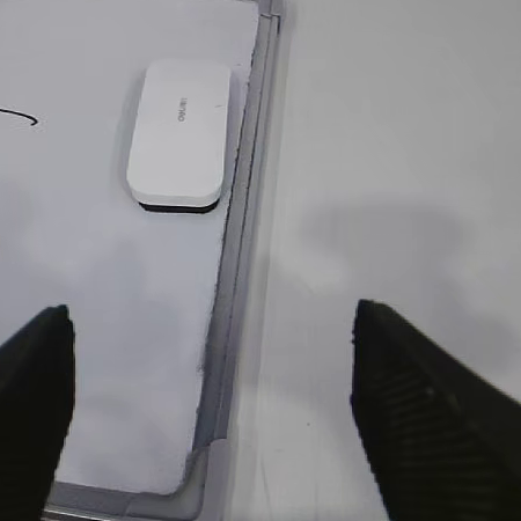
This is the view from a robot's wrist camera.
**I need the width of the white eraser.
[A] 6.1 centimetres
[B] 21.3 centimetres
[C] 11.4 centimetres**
[A] 6.1 centimetres

